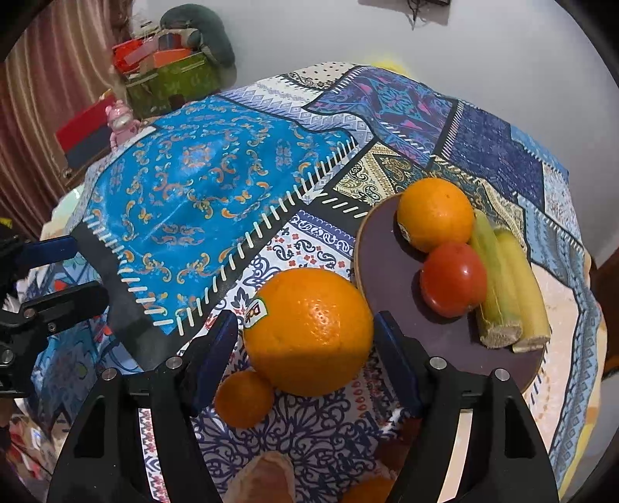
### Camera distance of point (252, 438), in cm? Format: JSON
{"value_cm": 10}

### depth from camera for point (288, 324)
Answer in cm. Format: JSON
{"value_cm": 10}

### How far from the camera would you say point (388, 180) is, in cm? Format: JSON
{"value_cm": 22}

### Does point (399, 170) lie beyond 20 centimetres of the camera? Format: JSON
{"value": true}

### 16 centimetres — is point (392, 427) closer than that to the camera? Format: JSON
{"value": true}

